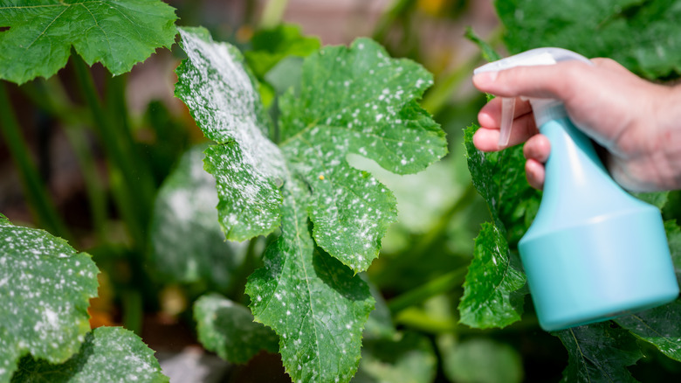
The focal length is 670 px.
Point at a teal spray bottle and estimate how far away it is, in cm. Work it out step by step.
Position in the image: (584, 224)
Opposite edges: (526, 53), (618, 316)
Size in pixels = sqrt((618 - 526)^2 + (316 - 53)^2) = 279 px
True size: about 18.5 cm
Depth = focal length * true size / size in pixels = 670 * 18.5 / 279 = 44.4 cm
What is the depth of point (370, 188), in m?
0.58
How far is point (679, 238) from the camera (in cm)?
64.9
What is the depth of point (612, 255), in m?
0.44
